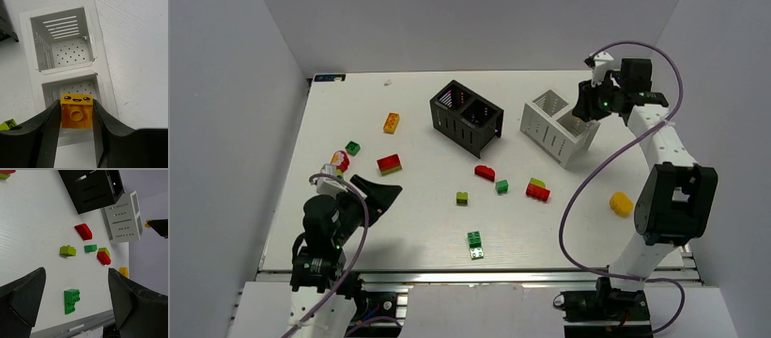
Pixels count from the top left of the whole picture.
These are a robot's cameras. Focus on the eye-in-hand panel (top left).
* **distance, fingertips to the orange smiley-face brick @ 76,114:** 0.016 m
